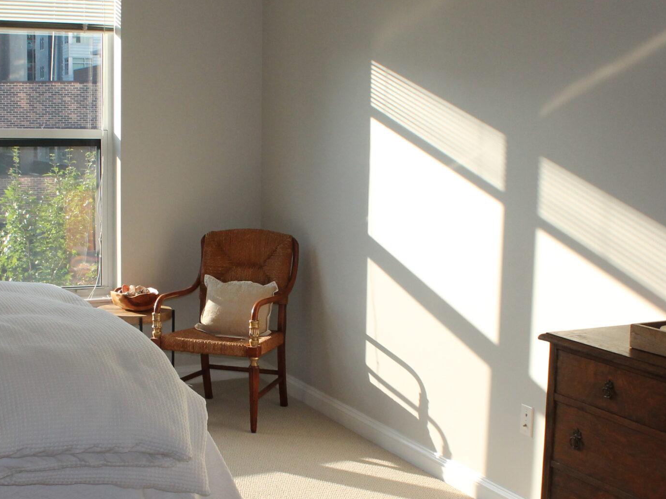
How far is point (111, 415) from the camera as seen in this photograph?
2.46 meters

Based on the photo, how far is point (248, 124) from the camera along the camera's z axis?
5.41 meters

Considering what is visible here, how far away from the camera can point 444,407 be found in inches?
157

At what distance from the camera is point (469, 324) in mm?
3800

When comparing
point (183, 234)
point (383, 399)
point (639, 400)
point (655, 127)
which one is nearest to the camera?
point (639, 400)

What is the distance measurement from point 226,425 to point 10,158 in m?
1.82

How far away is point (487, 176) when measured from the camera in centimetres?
367

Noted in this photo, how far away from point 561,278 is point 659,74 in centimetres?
75

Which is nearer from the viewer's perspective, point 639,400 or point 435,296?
point 639,400

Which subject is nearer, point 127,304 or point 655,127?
point 655,127

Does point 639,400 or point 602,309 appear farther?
point 602,309

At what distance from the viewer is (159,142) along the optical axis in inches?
204

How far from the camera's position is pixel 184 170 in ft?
17.3

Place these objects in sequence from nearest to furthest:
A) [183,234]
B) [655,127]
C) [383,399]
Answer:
[655,127], [383,399], [183,234]

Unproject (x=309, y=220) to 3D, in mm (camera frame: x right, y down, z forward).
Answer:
(-123, -149, 5002)

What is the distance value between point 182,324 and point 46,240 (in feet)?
2.88

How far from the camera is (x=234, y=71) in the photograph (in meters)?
5.35

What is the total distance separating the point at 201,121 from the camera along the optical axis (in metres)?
5.28

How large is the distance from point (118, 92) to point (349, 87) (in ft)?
4.30

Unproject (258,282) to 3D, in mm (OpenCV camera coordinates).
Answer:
(-390, 174, 4998)

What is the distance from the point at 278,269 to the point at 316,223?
0.31 meters

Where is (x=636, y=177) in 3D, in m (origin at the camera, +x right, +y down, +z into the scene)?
(0.93, -0.22, 3.02)

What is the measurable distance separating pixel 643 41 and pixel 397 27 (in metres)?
1.42
